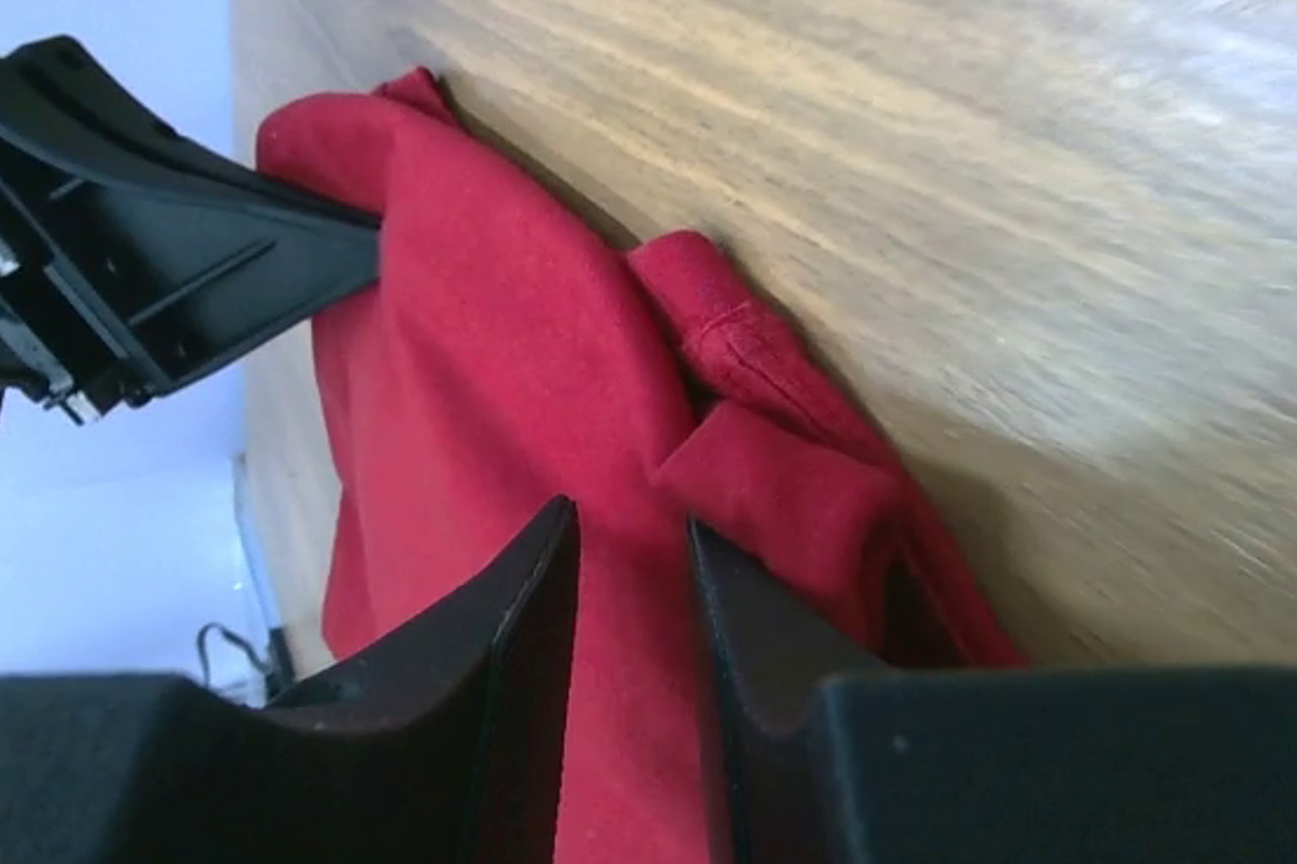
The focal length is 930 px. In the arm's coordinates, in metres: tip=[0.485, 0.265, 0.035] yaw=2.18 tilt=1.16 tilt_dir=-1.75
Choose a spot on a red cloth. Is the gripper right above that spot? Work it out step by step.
Red cloth: pixel (471, 364)
Spot straight below the gripper: (651, 511)
Offset right in the picture ≈ -0.064 m
Offset up in the picture ≈ 0.018 m
Picture right, in the arm's axes = (cos(yaw), sin(yaw)) = (cos(2.18), sin(2.18)) = (-0.572, 0.820)
Picture up, in the arm's axes = (-sin(yaw), cos(yaw)) = (-0.820, -0.572)
Move = offset right * picture right + offset up * picture up = -0.064 * (-0.572, 0.820) + 0.018 * (-0.820, -0.572) = (0.022, -0.063) m
Target = tip + move = (0.485, 0.265) + (0.022, -0.063) = (0.507, 0.202) m
Length of the move = sqrt(0.022^2 + (-0.063)^2) = 0.067 m
Lined up (within 0.02 m)? 0.067 >= 0.02, so no
